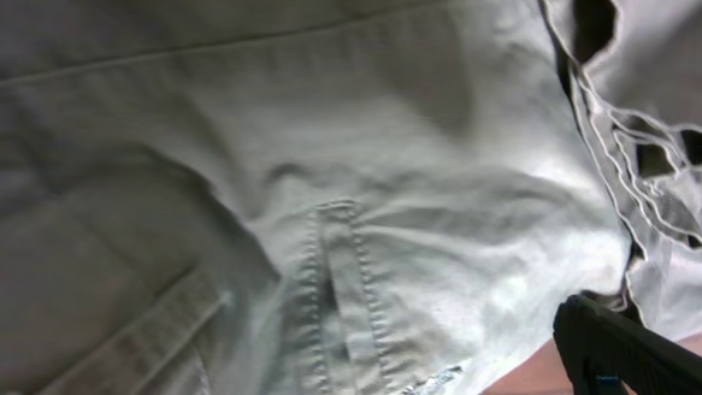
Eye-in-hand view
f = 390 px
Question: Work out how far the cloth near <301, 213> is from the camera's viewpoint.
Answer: 14.3 cm

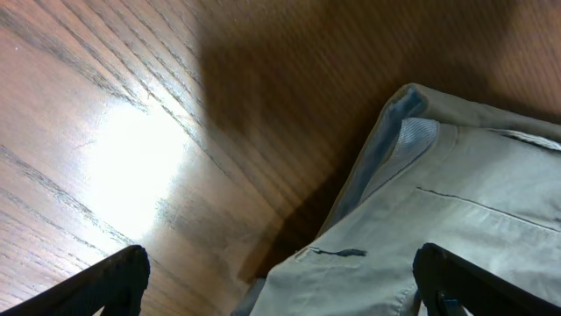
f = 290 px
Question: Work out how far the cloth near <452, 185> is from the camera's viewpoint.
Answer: 17.0 cm

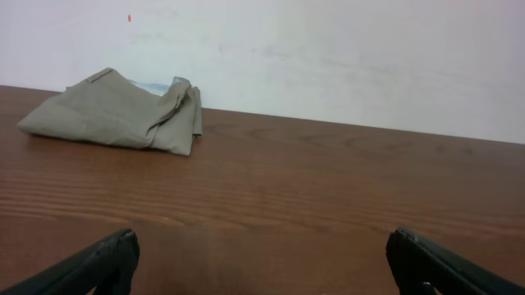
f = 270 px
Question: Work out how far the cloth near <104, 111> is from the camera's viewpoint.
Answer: 41.3 cm

